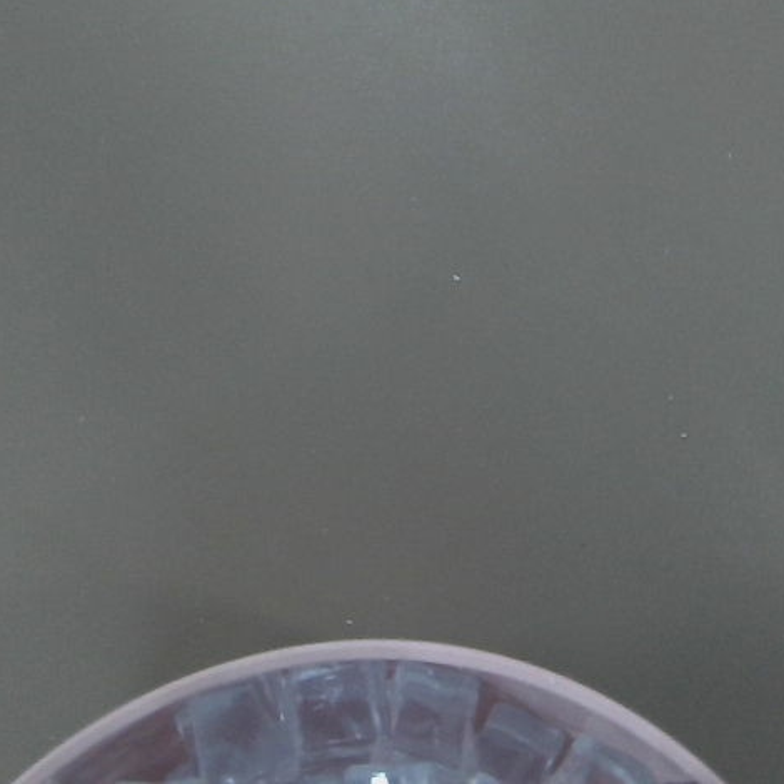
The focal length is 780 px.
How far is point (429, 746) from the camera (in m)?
0.185
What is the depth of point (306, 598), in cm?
24.3
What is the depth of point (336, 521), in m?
0.248
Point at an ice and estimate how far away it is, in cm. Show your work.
Position in the image: (434, 699)
Edge pixels: (392, 701), (471, 723)
Apparent size = sqrt((471 - 392)^2 + (723 - 701)^2) = 82 px
Real size ≈ 1.9 cm
Depth = focal length * real size / apparent size = 780 * 1.9 / 82 = 18.1 cm
